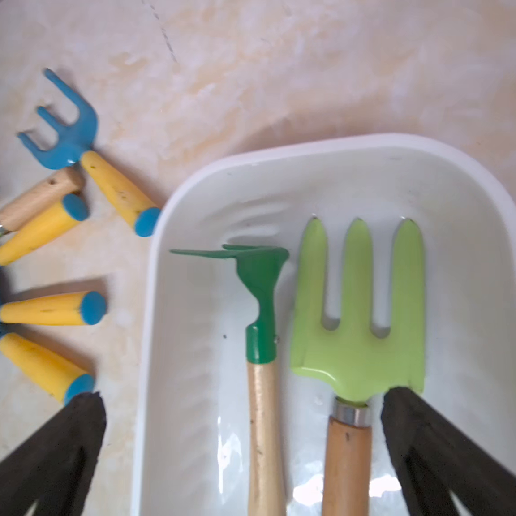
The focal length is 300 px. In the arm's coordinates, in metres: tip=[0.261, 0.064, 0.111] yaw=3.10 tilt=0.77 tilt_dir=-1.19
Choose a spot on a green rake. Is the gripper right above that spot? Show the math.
Green rake: pixel (261, 280)
Spot straight below the gripper: (297, 370)
Gap right in the picture ~ -0.015 m
Gap up in the picture ~ 0.047 m
Picture right, in the arm's axes = (cos(yaw), sin(yaw)) = (cos(3.10), sin(3.10)) = (-0.999, 0.042)
Picture up, in the arm's axes = (-sin(yaw), cos(yaw)) = (-0.042, -0.999)
Move = gap right * picture right + gap up * picture up = -0.015 * (-0.999, 0.042) + 0.047 * (-0.042, -0.999) = (0.013, -0.048) m
Goal = tip + move = (0.261, 0.064) + (0.013, -0.048) = (0.274, 0.016) m
Length of the move = sqrt(0.013**2 + (-0.048)**2) = 0.050 m
Lined up (within 0.02 m)? 0.050 >= 0.02, so no
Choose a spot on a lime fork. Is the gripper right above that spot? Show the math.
Lime fork: pixel (361, 346)
Spot straight below the gripper: (297, 370)
Gap right in the picture ~ 0.036 m
Gap up in the picture ~ 0.014 m
Picture right, in the arm's axes = (cos(yaw), sin(yaw)) = (cos(3.10), sin(3.10)) = (-0.999, 0.042)
Picture up, in the arm's axes = (-sin(yaw), cos(yaw)) = (-0.042, -0.999)
Move = gap right * picture right + gap up * picture up = 0.036 * (-0.999, 0.042) + 0.014 * (-0.042, -0.999) = (-0.037, -0.012) m
Goal = tip + move = (0.261, 0.064) + (-0.037, -0.012) = (0.224, 0.052) m
Length of the move = sqrt((-0.037)**2 + (-0.012)**2) = 0.039 m
Lined up (within 0.02 m)? 0.039 >= 0.02, so no
